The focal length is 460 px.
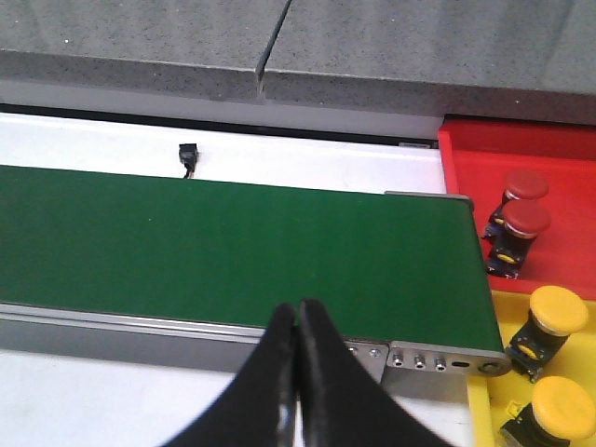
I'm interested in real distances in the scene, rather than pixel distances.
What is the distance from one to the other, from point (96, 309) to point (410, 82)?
1.279ft

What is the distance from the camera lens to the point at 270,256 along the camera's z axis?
36.5 cm

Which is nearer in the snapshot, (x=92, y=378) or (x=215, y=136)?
(x=92, y=378)

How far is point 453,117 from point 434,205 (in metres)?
0.188

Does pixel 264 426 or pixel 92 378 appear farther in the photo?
pixel 92 378

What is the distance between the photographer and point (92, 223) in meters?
0.390

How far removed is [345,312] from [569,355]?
0.199 m

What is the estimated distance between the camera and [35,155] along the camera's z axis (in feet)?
1.873

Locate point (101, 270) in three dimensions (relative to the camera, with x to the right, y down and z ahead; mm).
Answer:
(-149, 44, 355)

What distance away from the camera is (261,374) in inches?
3.13

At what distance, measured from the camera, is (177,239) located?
37.7 centimetres

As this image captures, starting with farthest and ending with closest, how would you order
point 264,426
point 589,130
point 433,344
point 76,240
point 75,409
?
point 589,130
point 76,240
point 75,409
point 433,344
point 264,426

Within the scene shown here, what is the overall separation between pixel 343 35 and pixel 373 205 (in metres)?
0.287

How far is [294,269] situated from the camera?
35.6 centimetres

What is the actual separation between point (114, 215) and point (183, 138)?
22.0cm

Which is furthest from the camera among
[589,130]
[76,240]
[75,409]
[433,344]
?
[589,130]

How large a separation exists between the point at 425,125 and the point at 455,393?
1.062 feet

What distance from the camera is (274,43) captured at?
22.79 inches

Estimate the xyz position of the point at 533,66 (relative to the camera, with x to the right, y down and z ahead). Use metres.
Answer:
(0.274, -0.168, 0.533)

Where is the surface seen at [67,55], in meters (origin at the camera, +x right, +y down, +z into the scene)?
(-0.271, -0.187, 0.551)

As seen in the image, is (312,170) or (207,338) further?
(312,170)

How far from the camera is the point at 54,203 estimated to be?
40.7 cm

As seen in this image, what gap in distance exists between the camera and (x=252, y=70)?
526mm
